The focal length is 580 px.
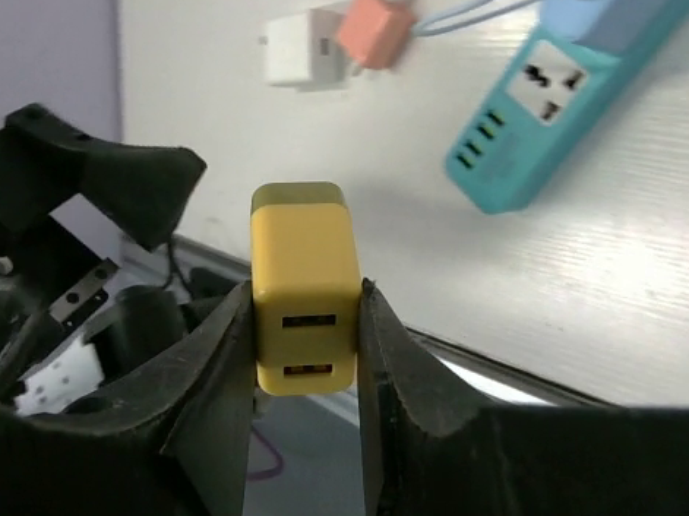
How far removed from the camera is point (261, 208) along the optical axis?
0.499 ft

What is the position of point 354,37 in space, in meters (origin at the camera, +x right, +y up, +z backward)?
(0.007, 0.152, -0.390)

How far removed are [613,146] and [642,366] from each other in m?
0.119

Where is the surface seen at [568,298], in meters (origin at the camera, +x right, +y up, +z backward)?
(0.130, -0.024, -0.339)

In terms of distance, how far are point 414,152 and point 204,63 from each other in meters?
0.290

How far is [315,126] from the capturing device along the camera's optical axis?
1.543ft

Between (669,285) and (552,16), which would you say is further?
(669,285)

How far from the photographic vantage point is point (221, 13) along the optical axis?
54.2cm

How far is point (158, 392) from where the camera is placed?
8.0 centimetres

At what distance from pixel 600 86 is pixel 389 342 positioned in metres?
0.233

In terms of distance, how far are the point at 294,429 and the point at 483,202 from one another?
0.320 metres

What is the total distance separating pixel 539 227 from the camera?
345 millimetres

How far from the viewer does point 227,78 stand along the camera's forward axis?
0.550 metres

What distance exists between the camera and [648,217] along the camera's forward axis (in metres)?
0.300

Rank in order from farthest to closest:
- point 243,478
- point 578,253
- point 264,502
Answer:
point 264,502 → point 578,253 → point 243,478

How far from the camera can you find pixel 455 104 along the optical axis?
371 millimetres

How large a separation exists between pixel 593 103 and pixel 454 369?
0.657 ft

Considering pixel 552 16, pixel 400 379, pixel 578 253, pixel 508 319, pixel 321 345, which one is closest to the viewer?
pixel 400 379

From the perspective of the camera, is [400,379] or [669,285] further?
[669,285]

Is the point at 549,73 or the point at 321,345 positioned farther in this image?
the point at 549,73

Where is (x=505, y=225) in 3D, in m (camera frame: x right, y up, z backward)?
(0.100, 0.020, -0.361)

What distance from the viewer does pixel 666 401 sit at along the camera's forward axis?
310 millimetres

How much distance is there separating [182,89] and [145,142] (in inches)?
4.47
